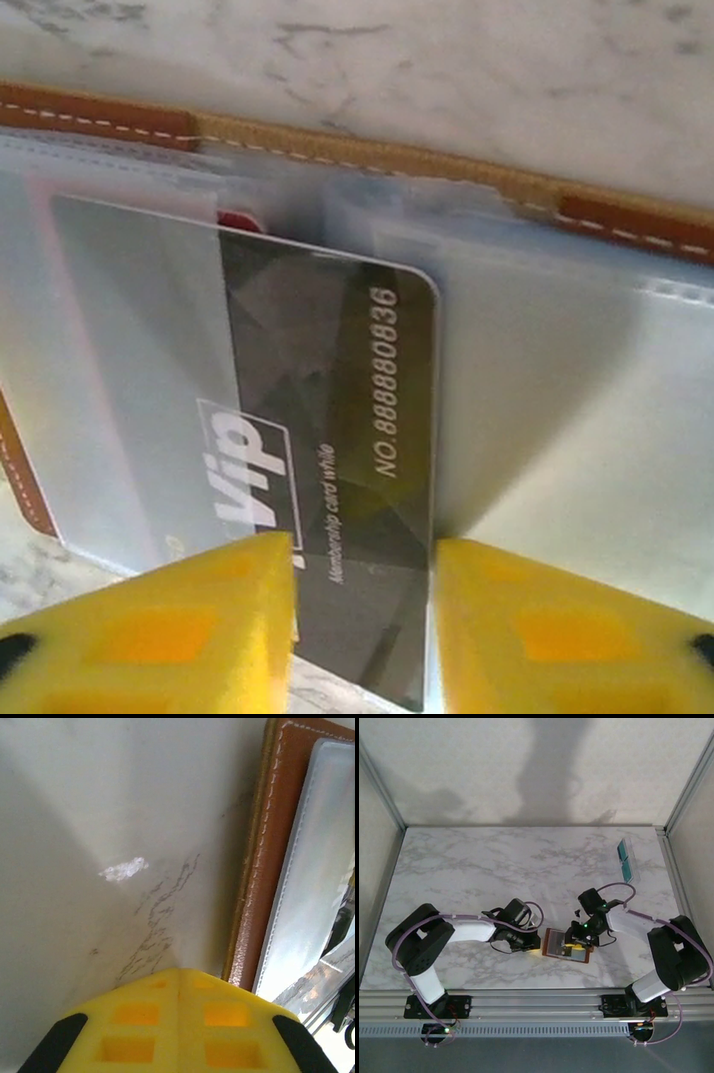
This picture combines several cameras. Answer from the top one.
the dark credit card at column 337, row 406 sideways distance from gripper: left 4 mm
gripper line to the dark credit card at column 337, row 406, vertical (wrist cam): up 25 mm
the dark credit card at column 337, row 406 depth value: 85 mm
